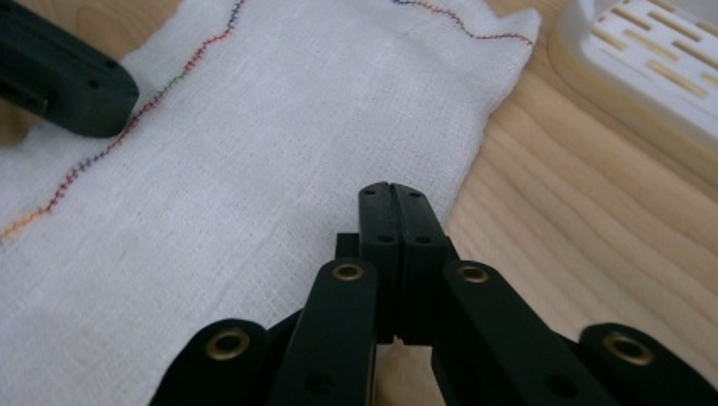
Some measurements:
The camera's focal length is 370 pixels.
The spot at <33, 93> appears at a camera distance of 110 millimetres.
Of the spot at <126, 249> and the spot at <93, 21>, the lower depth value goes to the spot at <126, 249>.
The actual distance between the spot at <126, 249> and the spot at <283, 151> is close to 59 millimetres.
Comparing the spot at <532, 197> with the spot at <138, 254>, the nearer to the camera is the spot at <138, 254>.
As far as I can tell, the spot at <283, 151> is 134 millimetres from the camera.
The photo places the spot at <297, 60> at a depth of 160 millimetres.
